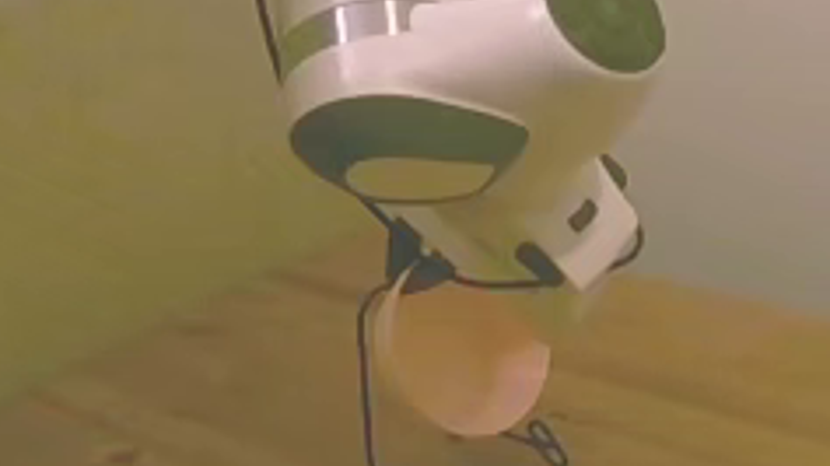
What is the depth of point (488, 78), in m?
0.617
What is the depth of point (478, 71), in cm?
61.5
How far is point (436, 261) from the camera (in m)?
0.843
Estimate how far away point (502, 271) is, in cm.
79.0
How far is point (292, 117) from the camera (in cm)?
61.8
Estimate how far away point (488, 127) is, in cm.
62.6
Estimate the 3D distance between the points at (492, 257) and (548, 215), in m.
0.073
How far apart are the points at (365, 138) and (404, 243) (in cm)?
25.9
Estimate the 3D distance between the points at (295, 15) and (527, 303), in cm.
24.8
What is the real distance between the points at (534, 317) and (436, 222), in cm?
7.9
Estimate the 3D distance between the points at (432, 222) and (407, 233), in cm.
4.5
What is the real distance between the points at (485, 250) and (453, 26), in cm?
21.2
